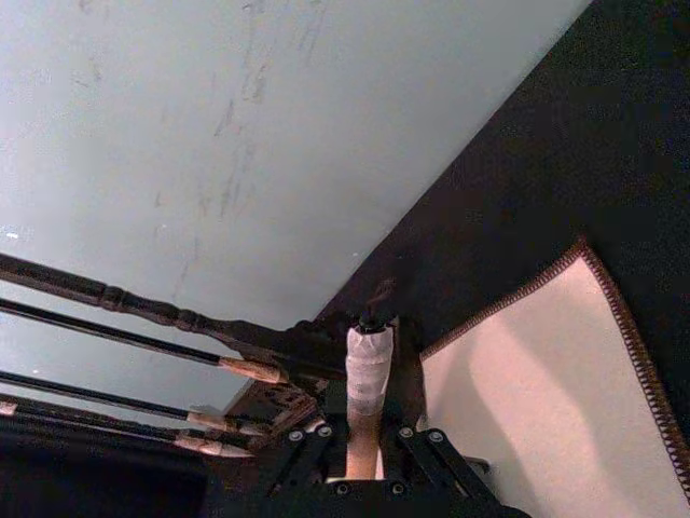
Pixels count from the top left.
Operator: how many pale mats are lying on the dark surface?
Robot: there's just one pale mat.
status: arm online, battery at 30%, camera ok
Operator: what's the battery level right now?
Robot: the battery is at 30%.
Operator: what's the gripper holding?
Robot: a light brown stick with whitish wrapping
Operator: In this image, which is closer: pixel (665, 161) or pixel (412, 258)?
Robot: pixel (665, 161)
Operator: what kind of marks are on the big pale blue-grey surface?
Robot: it has faint dark scuffs and streaks on it.
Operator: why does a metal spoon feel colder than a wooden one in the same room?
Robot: metal conducts heat away from your hand faster than wood does.
